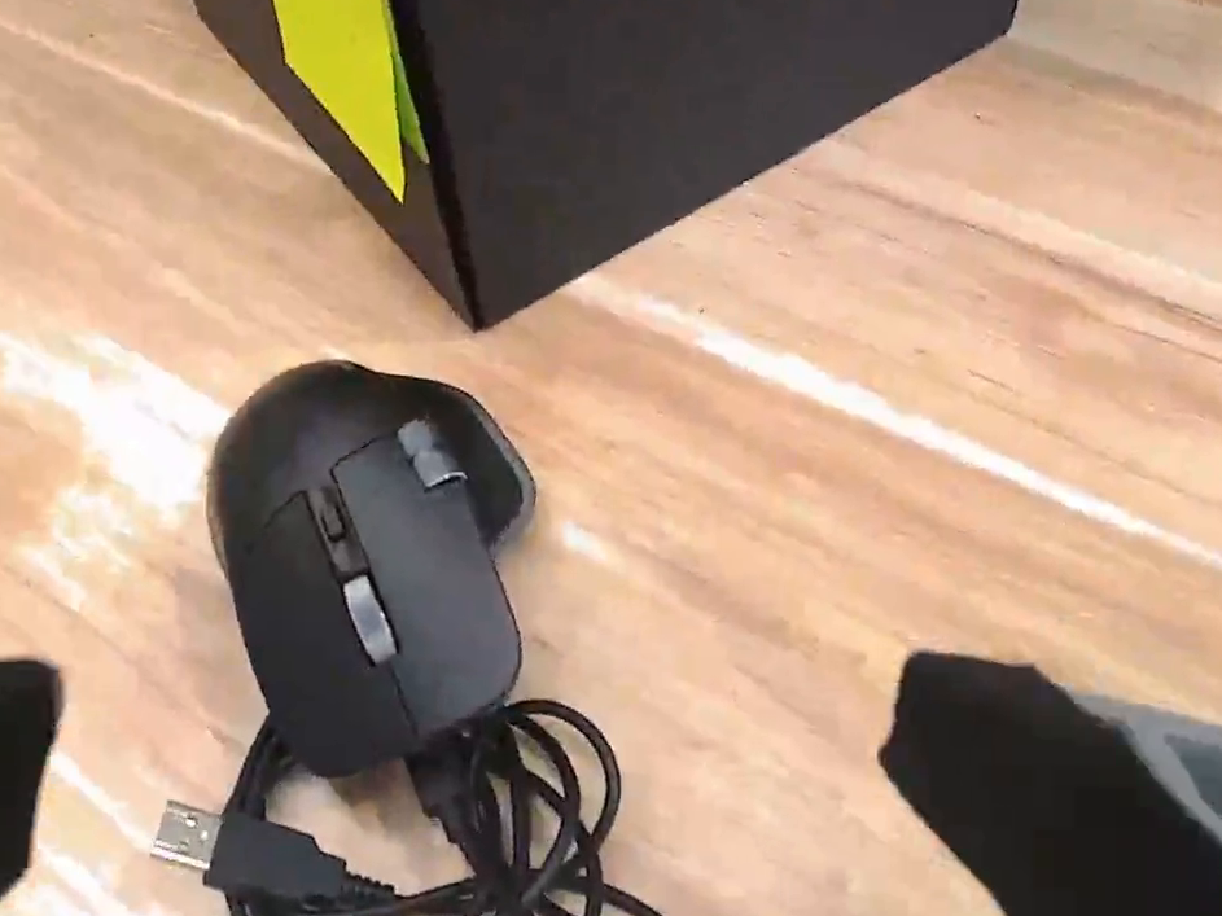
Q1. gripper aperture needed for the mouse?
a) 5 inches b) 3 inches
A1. b

